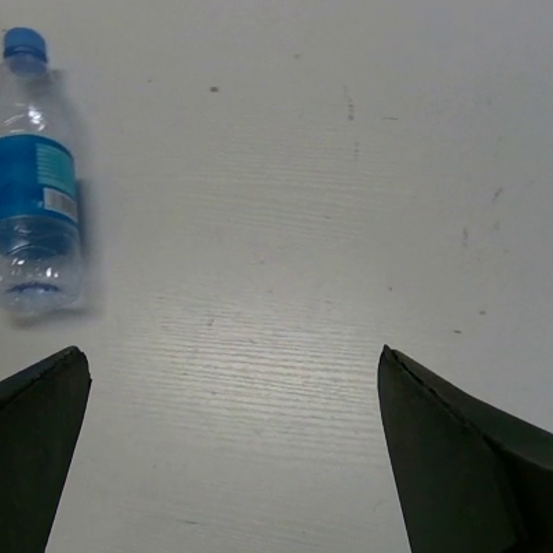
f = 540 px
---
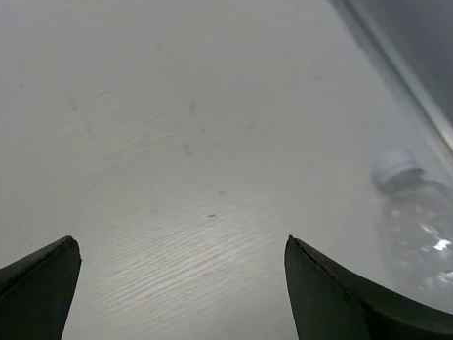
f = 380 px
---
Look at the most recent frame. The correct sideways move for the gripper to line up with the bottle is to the right.
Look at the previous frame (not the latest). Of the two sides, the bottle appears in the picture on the left.
